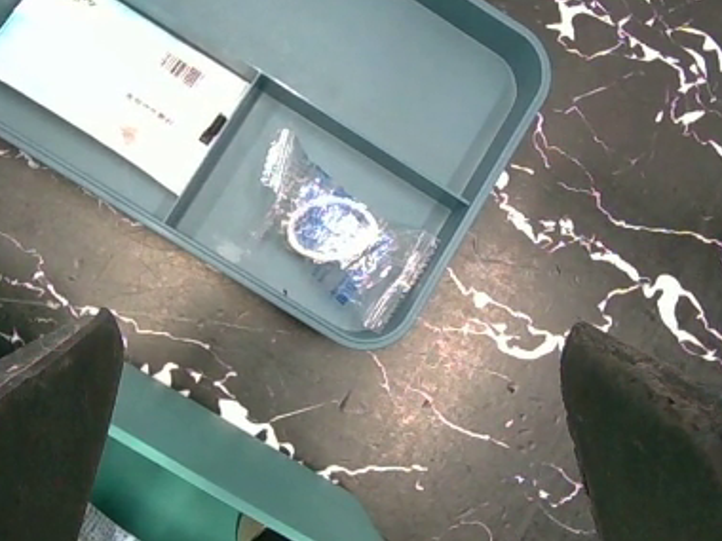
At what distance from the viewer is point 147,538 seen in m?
0.313

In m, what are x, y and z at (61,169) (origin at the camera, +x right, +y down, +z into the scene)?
(-0.117, -0.040, 0.288)

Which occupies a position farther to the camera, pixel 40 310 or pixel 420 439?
pixel 420 439

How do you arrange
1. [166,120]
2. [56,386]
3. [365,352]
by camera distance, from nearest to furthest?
1. [56,386]
2. [166,120]
3. [365,352]

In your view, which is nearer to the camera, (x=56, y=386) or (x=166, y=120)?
(x=56, y=386)

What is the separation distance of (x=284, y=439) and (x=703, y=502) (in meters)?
0.253

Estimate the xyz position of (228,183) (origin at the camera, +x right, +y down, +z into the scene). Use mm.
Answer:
(-57, -38, 322)

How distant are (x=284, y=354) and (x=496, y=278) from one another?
0.102 m

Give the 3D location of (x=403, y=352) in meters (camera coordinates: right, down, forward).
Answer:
(0.019, 0.036, 0.337)

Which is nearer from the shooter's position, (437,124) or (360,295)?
(360,295)

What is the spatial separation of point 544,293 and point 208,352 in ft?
0.507

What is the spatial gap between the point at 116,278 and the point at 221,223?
51 mm

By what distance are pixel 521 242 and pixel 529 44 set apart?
0.088m

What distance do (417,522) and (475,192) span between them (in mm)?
149

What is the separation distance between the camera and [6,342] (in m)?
0.311

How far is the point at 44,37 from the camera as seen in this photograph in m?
0.302

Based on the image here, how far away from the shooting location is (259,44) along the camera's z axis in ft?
1.068

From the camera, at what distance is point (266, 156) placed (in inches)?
12.81

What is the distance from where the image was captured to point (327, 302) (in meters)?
0.323

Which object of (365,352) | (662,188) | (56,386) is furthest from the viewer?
(662,188)

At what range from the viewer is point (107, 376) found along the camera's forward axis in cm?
14.4

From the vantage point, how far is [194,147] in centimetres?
31.5

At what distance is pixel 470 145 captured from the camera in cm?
33.9
